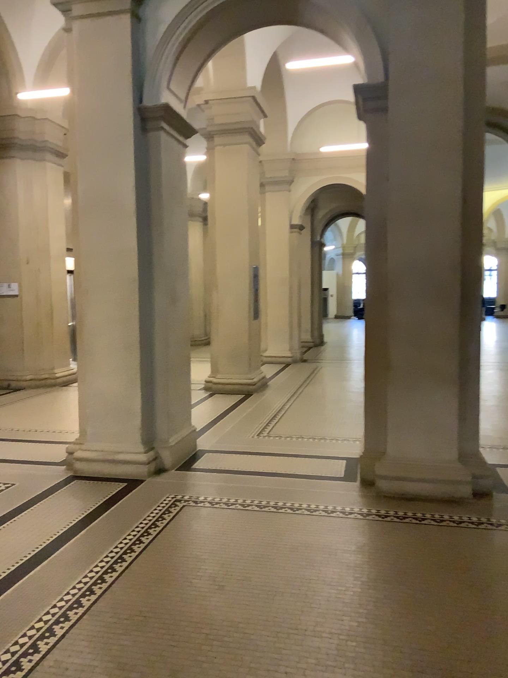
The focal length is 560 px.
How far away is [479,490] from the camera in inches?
168

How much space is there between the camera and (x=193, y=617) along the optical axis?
272 centimetres

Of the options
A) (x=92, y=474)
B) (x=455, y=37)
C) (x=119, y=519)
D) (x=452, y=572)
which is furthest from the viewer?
(x=92, y=474)

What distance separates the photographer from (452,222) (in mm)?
4273

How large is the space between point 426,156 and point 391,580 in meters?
2.97

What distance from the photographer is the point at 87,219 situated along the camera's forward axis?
193 inches

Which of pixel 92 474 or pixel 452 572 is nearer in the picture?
pixel 452 572

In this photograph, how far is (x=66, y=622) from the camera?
8.79 feet

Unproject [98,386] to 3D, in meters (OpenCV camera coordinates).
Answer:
(-1.37, 0.49, 4.98)

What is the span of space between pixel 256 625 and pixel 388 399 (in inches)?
90.4

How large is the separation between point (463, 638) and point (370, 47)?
4033 millimetres

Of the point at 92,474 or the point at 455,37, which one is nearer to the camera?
the point at 455,37

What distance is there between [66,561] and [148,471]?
5.25 feet

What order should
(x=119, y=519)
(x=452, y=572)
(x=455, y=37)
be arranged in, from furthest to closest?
(x=455, y=37) > (x=119, y=519) > (x=452, y=572)

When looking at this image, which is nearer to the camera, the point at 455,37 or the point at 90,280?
the point at 455,37

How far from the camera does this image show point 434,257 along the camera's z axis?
4.27m

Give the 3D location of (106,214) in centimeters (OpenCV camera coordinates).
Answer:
(-128, -101, 488)

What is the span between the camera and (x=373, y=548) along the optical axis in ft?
11.2

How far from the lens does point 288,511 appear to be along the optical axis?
401 cm

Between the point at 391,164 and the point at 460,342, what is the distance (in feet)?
4.83

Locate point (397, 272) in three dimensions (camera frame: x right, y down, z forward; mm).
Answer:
(1128, -460, 4402)

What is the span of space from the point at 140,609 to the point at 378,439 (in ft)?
7.99

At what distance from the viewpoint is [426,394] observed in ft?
14.3
